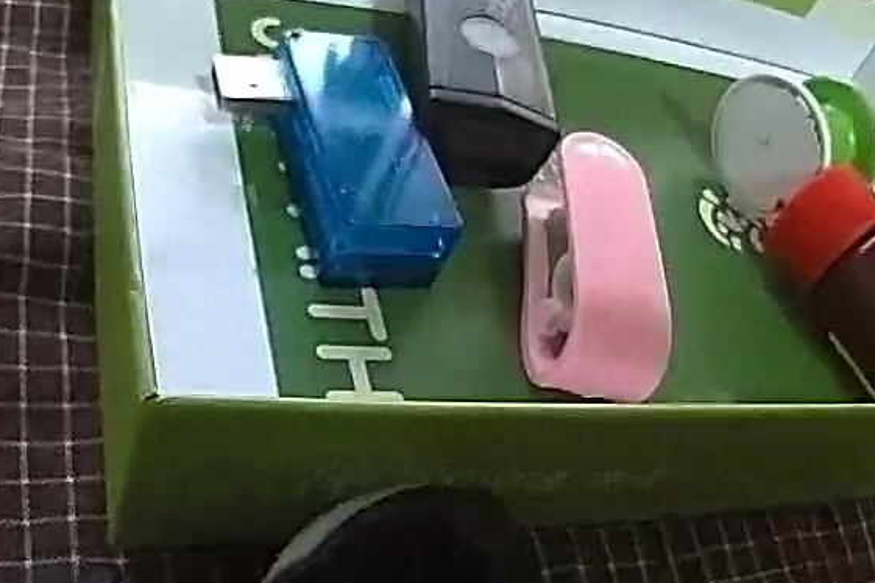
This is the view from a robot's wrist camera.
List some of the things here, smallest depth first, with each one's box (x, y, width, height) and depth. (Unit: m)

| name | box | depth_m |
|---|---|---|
| pink plastic clip | [521, 132, 151, 270] | 0.143 |
| blue plastic case | [275, 31, 188, 257] | 0.154 |

